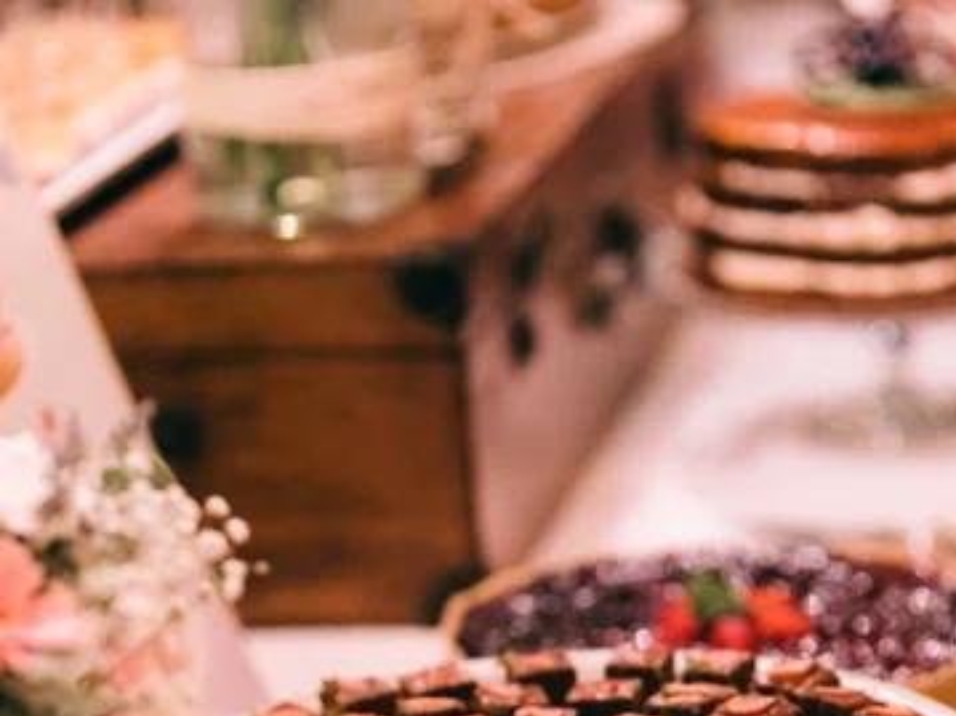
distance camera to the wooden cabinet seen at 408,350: 2.19 m
